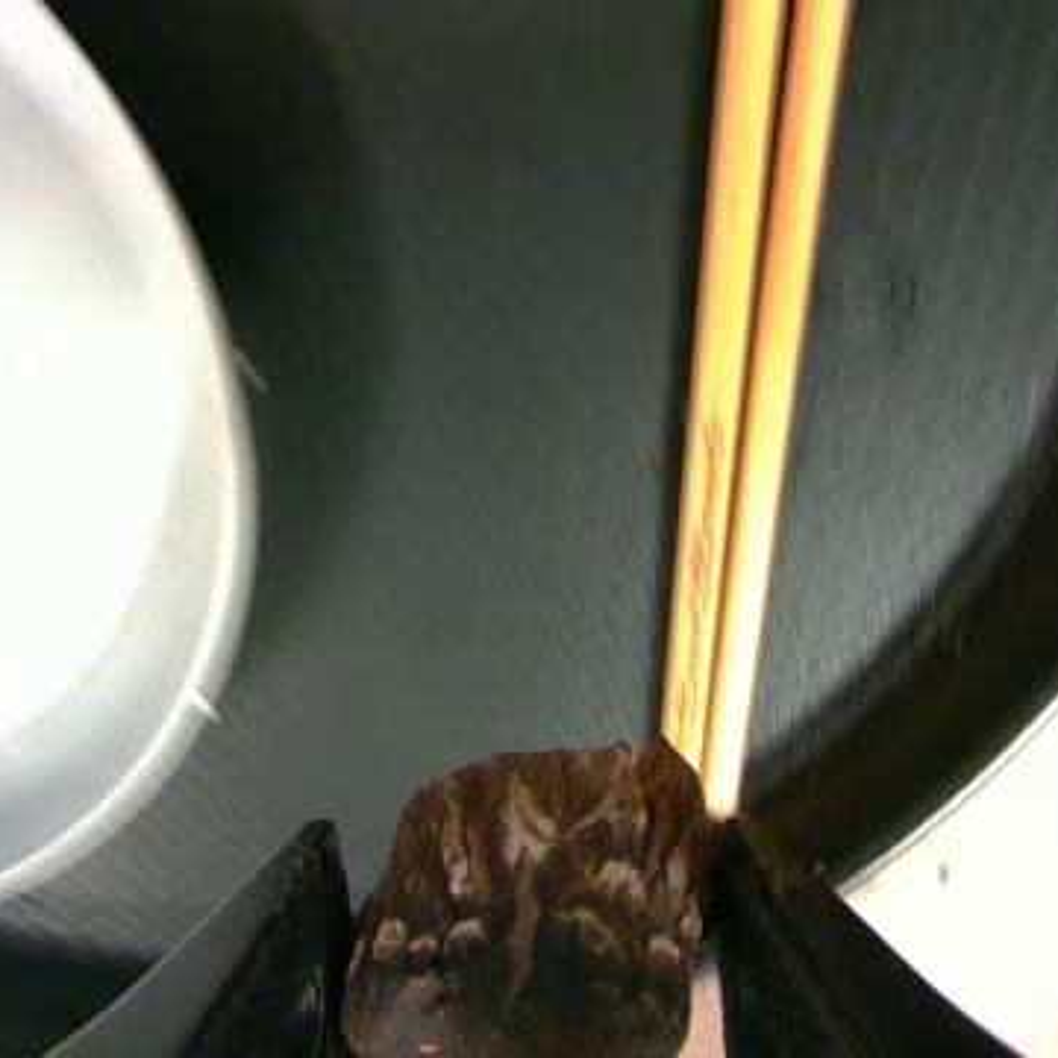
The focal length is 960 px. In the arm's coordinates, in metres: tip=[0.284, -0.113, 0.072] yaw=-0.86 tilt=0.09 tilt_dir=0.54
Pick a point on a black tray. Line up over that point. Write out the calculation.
Black tray: pixel (430, 151)
Going straight down, the gripper lands at: (532, 869)
Gap right in the image ≈ -0.015 m
Gap up in the image ≈ 0.067 m
Image right, in the arm's axes = (cos(yaw), sin(yaw)) = (cos(-0.86), sin(-0.86)) = (0.652, -0.758)
Image up, in the arm's axes = (-sin(yaw), cos(yaw)) = (0.758, 0.652)
Move = gap right × image right + gap up × image up = -0.015 × (0.652, -0.758) + 0.067 × (0.758, 0.652) = (0.041, 0.055) m
Goal = tip + move = (0.284, -0.113) + (0.041, 0.055) = (0.325, -0.058) m
Distance to move = √(0.041² + 0.055²) = 0.069 m
Already lined up (within 0.02 m)? 0.069 ≥ 0.02, so no
